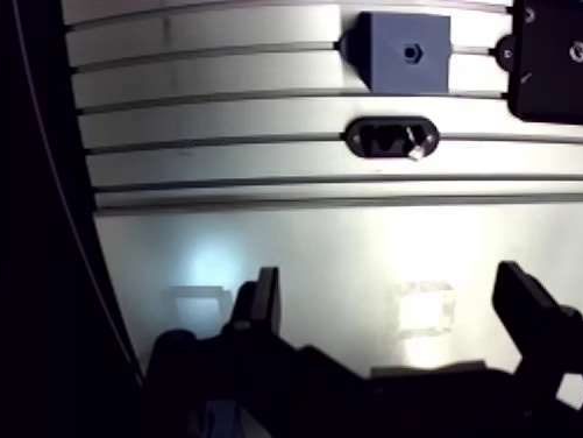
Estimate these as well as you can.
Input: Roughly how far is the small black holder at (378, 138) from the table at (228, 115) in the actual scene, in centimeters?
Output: 16.5 centimeters.
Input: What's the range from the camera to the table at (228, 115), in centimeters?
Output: 47.6 centimeters.
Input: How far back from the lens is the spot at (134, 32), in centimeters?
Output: 43.2 centimeters.
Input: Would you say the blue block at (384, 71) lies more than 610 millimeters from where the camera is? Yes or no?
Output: No.
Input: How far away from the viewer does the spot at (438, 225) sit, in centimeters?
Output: 51.9 centimeters.
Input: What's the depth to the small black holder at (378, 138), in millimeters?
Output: 473 millimeters.
